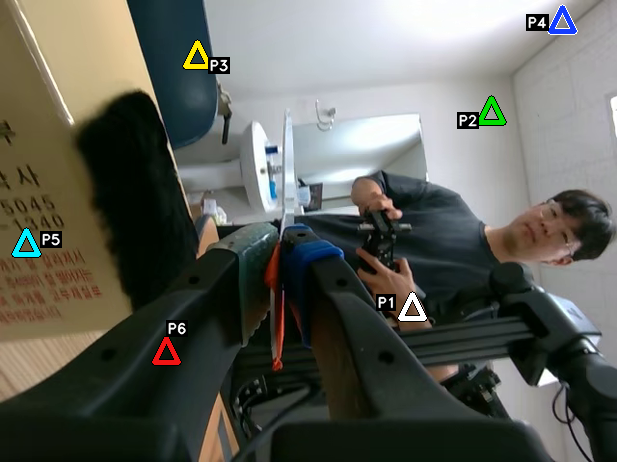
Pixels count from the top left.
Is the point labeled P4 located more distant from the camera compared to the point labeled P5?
yes
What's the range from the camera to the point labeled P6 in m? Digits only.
0.066
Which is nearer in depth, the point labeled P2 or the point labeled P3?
point labeled P3
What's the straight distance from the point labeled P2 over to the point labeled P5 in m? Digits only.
2.806
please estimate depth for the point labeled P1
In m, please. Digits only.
0.750
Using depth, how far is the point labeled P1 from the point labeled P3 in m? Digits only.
0.585
